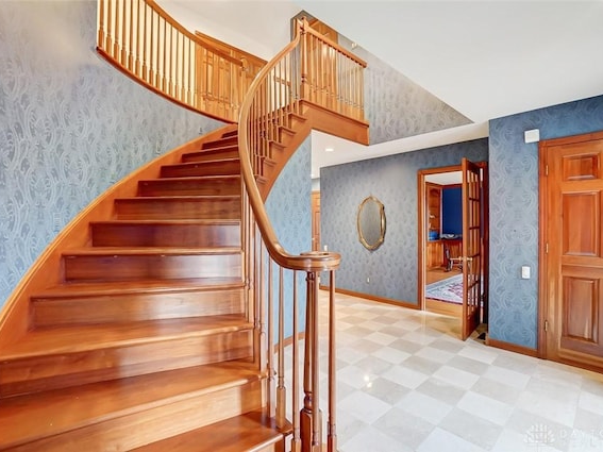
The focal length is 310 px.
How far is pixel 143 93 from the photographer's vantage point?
2.86 meters

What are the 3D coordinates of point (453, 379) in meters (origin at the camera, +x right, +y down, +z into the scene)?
(1.31, 1.32, 2.65)

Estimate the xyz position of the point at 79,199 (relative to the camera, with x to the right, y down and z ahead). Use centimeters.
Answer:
(-156, -19, 216)

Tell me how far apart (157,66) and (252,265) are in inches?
100

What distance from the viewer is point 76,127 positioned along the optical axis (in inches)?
83.6

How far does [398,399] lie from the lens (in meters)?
2.35

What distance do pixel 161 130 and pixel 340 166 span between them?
3.56 meters

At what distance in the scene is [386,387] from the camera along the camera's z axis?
2517 millimetres

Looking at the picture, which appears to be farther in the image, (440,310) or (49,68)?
(440,310)

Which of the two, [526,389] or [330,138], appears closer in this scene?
[526,389]

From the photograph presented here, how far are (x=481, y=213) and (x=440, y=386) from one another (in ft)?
8.02

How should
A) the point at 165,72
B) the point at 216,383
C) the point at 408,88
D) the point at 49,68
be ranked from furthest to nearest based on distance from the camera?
the point at 408,88 > the point at 165,72 > the point at 49,68 > the point at 216,383

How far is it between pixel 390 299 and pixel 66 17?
5044 mm

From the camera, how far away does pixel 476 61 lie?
84.4 inches

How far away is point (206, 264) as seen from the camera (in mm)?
2033

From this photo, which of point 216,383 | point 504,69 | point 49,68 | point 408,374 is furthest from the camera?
point 408,374

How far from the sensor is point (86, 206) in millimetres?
2215

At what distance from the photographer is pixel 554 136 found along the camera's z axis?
2.99m

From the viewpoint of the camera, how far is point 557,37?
1.88 metres

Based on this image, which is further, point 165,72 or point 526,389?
point 165,72

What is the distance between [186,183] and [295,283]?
185cm

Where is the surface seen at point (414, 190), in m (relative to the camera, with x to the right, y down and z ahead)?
(1.77, -0.55, 4.83)

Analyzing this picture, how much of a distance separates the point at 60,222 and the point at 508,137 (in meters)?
4.06
